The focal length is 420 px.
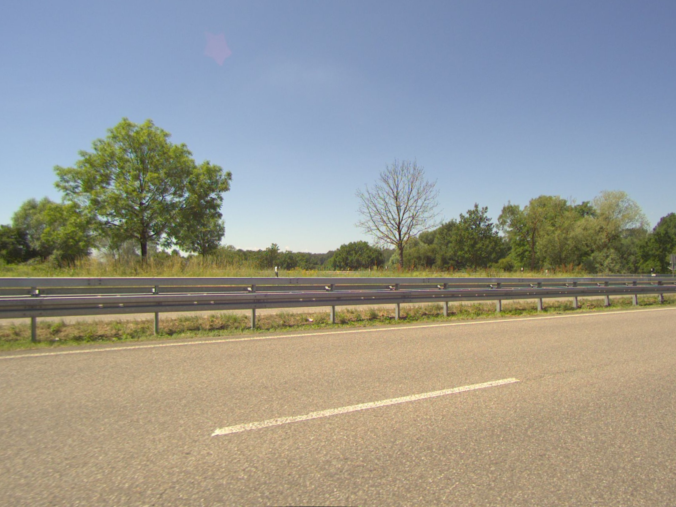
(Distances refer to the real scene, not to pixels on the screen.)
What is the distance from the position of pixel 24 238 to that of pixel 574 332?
58984mm

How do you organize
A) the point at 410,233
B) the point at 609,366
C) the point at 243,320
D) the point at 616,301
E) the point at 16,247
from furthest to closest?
the point at 16,247 > the point at 410,233 > the point at 616,301 > the point at 243,320 > the point at 609,366

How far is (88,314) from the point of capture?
795 centimetres

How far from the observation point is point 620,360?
252 inches

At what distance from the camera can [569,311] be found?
40.6 ft

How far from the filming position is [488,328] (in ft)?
29.8

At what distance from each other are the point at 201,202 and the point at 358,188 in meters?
15.1

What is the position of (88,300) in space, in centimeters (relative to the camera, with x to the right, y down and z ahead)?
(-439, 80, 710)

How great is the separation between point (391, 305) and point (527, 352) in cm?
534

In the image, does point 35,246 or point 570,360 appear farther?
point 35,246

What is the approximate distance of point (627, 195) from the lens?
53.7m

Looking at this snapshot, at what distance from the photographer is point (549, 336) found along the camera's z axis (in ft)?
27.2

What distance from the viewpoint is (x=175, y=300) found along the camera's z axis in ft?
25.7

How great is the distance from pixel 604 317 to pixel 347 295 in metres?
6.89

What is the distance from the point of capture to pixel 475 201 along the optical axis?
54.3 m

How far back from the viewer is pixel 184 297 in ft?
26.1

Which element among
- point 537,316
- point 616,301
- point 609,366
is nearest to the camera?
point 609,366

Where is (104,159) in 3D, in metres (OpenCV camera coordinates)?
(-15.02, -5.78, 26.01)

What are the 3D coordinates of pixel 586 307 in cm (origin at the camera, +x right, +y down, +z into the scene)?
(804, 168, 1392)

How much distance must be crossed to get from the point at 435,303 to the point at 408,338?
5179 millimetres

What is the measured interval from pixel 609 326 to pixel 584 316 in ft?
5.66

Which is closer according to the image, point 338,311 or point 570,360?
point 570,360

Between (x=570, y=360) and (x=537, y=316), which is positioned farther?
(x=537, y=316)
